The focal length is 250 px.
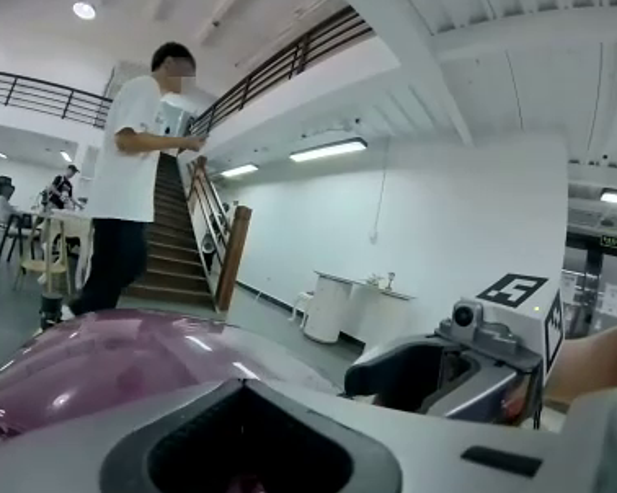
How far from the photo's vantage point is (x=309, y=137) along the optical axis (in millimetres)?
3503

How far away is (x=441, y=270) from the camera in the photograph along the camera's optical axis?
98.20 inches

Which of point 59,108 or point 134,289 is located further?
point 59,108

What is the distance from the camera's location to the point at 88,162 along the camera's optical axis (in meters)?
3.97

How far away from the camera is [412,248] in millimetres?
2743

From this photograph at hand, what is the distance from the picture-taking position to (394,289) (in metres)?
2.78

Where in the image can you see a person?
[146, 180]

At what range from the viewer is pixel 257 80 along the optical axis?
359.9 centimetres

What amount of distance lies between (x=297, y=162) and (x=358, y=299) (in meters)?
2.54

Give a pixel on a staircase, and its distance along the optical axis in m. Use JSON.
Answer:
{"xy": [177, 252], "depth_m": 3.026}

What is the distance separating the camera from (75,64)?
3.44 metres

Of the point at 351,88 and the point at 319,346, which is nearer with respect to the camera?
the point at 351,88

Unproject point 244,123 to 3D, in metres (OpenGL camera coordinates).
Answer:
(-0.838, 1.771, -3.232)

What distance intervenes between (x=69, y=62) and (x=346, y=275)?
24.966 feet

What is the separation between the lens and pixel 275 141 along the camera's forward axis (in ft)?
12.32

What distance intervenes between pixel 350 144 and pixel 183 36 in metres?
6.36

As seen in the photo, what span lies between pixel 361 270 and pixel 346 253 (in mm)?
311

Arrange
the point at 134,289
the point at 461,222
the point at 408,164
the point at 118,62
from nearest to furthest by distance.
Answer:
the point at 134,289, the point at 461,222, the point at 408,164, the point at 118,62

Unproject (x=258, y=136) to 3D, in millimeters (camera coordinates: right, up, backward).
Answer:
(-635, 1551, -3256)
